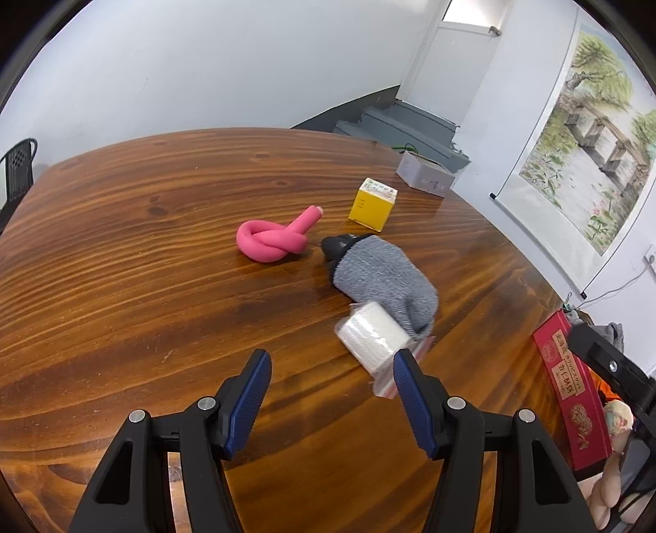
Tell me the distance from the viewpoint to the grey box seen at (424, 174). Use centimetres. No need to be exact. 45 centimetres
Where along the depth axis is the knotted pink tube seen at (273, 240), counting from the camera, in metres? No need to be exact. 0.21 metres
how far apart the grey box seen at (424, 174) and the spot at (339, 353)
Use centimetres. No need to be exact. 44 centimetres
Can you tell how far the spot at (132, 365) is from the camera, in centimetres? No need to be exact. 12 centimetres
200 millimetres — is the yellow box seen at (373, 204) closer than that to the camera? no
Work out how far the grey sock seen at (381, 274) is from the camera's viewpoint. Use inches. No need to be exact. 7 inches
